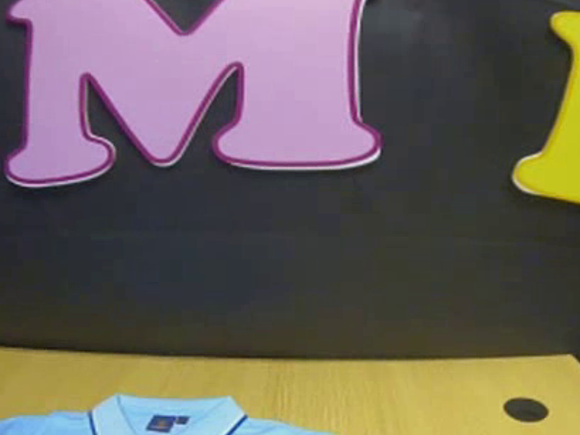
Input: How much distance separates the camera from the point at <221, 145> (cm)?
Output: 43
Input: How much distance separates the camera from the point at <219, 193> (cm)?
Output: 45
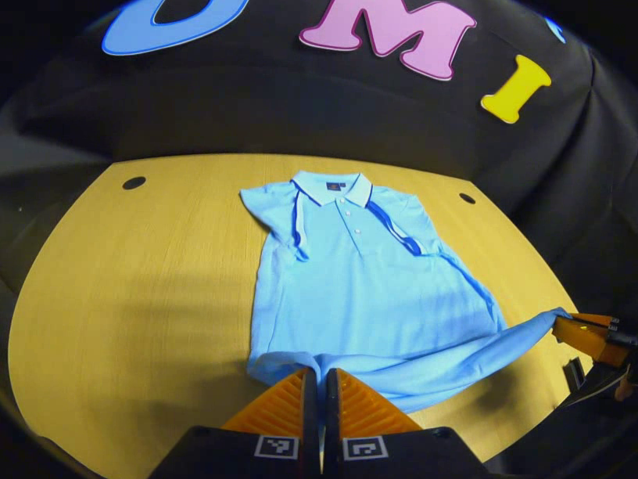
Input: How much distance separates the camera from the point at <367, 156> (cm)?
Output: 63
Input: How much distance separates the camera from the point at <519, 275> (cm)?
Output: 41
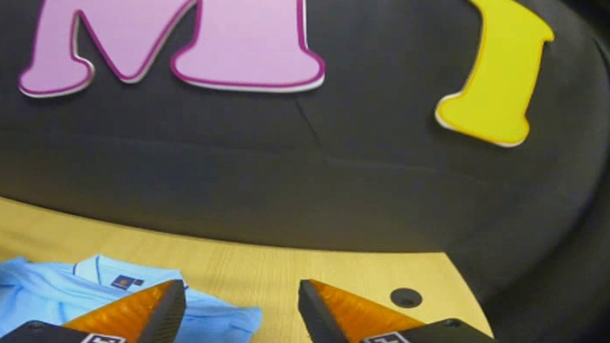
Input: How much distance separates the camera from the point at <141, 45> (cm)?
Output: 22
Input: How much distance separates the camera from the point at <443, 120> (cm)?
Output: 32
